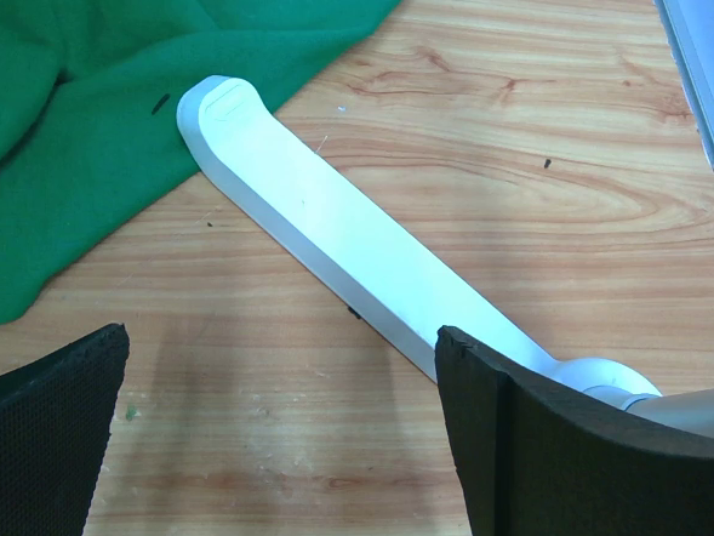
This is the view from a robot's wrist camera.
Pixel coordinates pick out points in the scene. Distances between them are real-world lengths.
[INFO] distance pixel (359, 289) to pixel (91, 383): 3.6 inches.
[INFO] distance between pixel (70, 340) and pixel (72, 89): 3.6 inches.
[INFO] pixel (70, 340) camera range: 6.5 inches.
